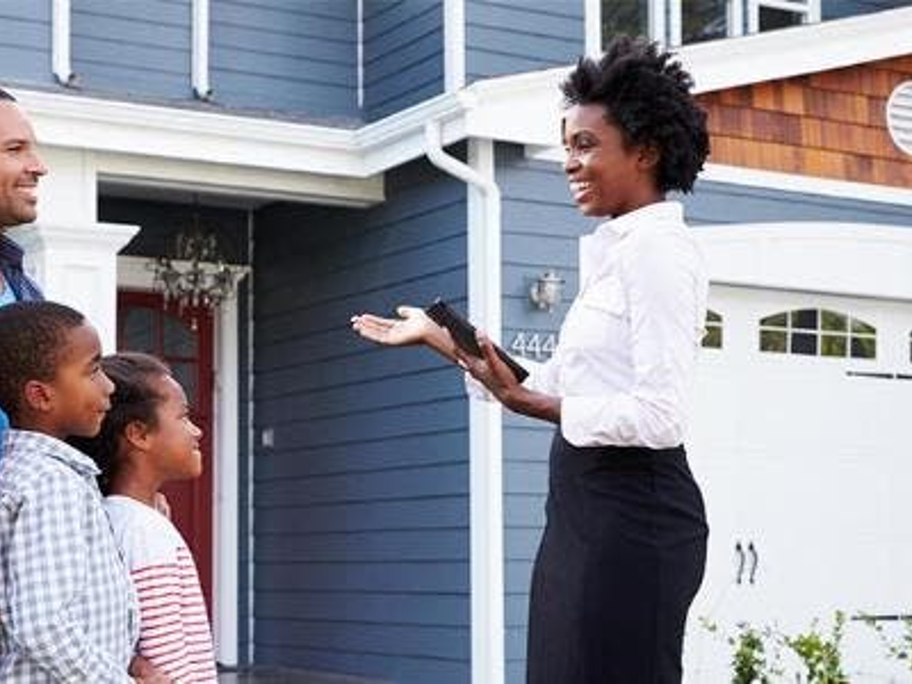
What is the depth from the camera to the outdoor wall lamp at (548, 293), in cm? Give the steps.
Edges: (548, 269), (548, 311)
Physical size across the view: about 20.6 cm
Size in the image = 311 - 269 = 42 px
Focal length: about 1790 px
Distance from the camera = focal length * physical size / size in the image = 1790 * 20.6 / 42 = 878.0 cm
